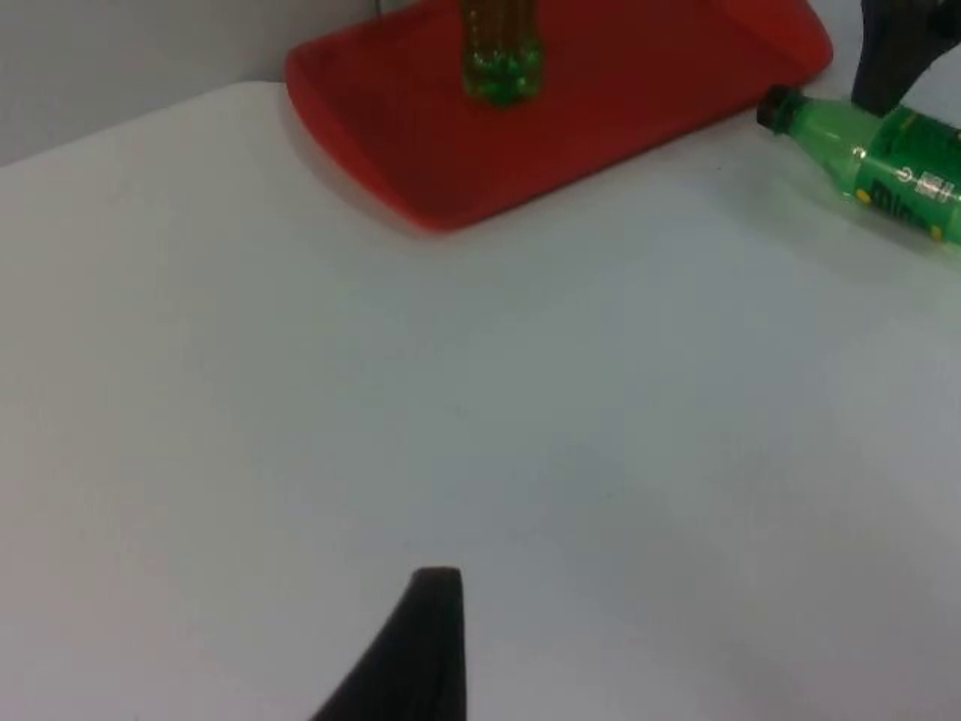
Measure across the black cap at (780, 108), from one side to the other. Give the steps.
Real size ≈ 2.6 cm
Edges: (763, 98), (795, 118)
Apparent size = √((795 - 763)² + (118 - 98)²) = 38 px
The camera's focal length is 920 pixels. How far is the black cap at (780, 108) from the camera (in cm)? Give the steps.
Depth = focal length · real size / apparent size = 920 · 2.6 / 38 = 62.9 cm
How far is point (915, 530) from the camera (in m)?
0.446
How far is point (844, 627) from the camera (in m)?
0.417
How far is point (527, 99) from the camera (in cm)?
68.9
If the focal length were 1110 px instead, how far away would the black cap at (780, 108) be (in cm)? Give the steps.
Depth = focal length · real size / apparent size = 1110 · 2.6 / 38 = 75.9 cm
